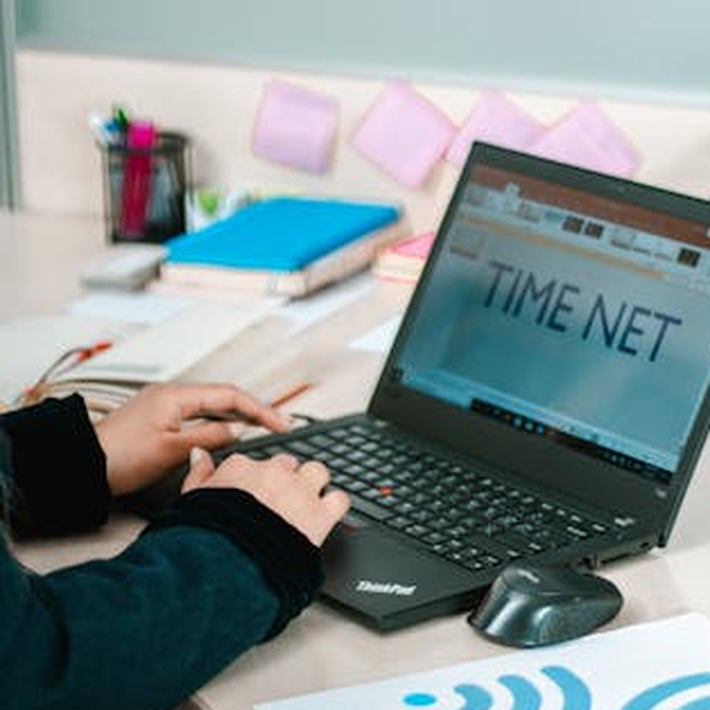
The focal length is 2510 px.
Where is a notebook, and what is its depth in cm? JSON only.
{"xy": [534, 385], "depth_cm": 161.6}
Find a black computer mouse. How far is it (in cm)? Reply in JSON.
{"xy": [543, 604], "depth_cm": 140.2}
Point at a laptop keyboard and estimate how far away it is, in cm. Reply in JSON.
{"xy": [437, 498], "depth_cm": 155.6}
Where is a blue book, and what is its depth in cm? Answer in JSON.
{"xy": [281, 247], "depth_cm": 205.8}
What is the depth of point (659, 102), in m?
2.115
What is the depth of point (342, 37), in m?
2.219
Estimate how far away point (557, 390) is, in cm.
160.5
